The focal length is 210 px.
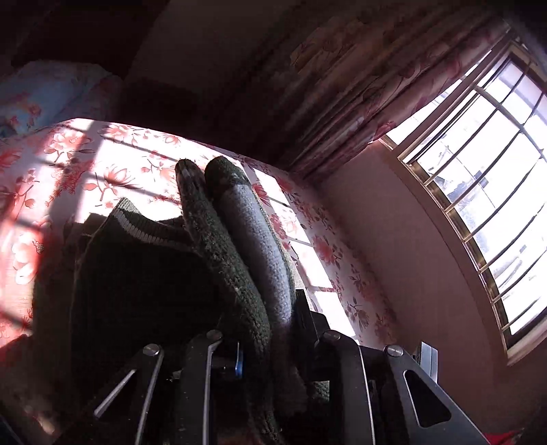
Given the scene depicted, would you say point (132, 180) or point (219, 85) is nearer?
point (132, 180)

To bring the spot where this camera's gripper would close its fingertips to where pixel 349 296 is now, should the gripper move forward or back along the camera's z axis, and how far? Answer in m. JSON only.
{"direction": "forward", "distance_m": 0.308}

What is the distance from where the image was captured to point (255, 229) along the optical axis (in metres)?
0.103

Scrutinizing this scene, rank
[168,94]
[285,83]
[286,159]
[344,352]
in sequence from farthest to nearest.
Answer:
[168,94]
[285,83]
[286,159]
[344,352]

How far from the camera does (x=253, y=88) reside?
1011mm

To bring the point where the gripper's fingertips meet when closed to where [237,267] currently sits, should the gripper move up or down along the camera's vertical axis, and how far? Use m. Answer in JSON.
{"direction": "up", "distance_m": 0.021}

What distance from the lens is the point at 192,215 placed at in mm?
99

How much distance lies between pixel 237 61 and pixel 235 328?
1734 millimetres

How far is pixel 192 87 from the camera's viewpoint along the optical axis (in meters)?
1.210

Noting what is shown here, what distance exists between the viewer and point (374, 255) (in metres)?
0.623

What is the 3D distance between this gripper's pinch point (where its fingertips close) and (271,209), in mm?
333

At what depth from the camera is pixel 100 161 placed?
23.2 centimetres

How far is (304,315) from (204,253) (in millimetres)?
57

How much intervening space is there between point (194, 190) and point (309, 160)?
62.0 cm

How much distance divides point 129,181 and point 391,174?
2.311ft

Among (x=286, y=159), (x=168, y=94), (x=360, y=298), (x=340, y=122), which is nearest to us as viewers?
(x=360, y=298)

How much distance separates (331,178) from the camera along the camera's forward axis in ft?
2.445

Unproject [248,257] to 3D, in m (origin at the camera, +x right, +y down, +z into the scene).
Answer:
(-0.011, 0.009, 0.101)

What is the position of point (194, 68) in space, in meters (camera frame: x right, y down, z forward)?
(-0.561, -1.234, 1.082)

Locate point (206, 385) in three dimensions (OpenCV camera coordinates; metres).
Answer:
(-0.021, 0.047, 0.053)

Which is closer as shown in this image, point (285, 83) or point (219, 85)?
point (285, 83)

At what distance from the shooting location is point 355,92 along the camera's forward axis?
1.724 feet

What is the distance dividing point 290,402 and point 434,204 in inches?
25.97

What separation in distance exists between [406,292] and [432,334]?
0.562 feet

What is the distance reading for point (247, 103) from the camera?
3.428 feet

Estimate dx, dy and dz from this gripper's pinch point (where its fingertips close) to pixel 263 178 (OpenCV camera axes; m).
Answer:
(-0.021, -0.186, 0.390)

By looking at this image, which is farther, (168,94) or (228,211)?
(168,94)
